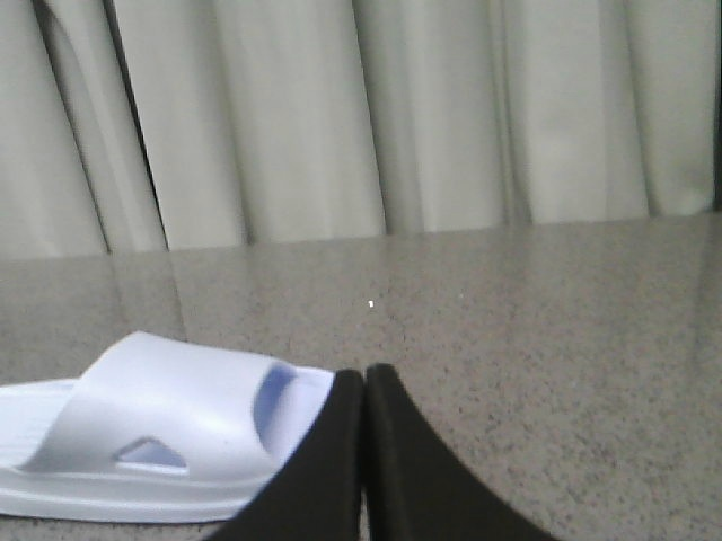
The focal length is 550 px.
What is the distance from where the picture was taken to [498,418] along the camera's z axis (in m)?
0.29

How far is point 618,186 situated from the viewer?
1.990ft

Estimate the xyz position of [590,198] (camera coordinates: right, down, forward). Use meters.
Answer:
(0.248, -0.066, 0.610)

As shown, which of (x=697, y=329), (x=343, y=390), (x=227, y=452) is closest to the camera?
(x=343, y=390)

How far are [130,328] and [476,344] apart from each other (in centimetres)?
27.7

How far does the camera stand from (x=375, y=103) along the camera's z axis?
2.025 feet

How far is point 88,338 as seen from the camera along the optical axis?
1.435 ft

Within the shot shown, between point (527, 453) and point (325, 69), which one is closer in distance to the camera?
point (527, 453)

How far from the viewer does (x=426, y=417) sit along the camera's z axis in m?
0.29

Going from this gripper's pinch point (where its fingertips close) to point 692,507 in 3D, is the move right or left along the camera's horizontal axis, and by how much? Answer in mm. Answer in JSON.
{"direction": "right", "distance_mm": 128}

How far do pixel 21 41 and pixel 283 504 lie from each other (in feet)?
2.28

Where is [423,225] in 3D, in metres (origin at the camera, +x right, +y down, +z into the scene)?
(0.068, -0.039, 0.646)

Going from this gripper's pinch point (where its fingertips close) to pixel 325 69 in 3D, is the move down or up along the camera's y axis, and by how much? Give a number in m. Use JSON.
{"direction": "up", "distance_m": 0.232}

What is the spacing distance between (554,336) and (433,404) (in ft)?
0.36

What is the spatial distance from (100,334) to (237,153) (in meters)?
0.28

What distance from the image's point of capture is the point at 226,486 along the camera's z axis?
0.23 meters

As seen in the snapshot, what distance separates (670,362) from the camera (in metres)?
0.32

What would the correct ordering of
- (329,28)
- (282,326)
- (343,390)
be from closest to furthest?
(343,390) < (282,326) < (329,28)

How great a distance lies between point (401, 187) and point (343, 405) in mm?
558

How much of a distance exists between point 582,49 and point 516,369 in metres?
0.39

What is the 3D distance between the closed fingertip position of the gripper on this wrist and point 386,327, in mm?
286

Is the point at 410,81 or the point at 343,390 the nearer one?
the point at 343,390

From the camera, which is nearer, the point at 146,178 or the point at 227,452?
the point at 227,452

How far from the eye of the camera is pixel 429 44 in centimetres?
57.7

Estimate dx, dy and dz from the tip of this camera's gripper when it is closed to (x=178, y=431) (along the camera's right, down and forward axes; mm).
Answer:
(-79, 41, 116)

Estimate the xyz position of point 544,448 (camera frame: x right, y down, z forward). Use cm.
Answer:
(8.4, 8.9, 26.1)

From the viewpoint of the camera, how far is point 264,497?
71mm
